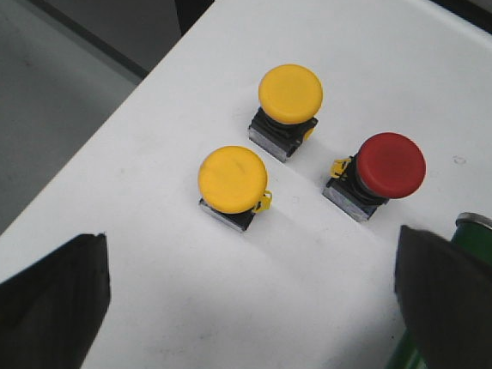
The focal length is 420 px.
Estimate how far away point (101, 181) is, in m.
0.300
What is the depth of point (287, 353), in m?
0.269
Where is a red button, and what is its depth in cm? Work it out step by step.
Location: (390, 160)
Edge pixels: (357, 165), (425, 165)
Size in pixels = 425 - 357 = 68 px
Actual size: about 3.8 cm
Distance from the camera = focal length * actual size / size in pixels = 420 * 3.8 / 68 = 23.5 cm
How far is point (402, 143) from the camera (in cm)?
23.9
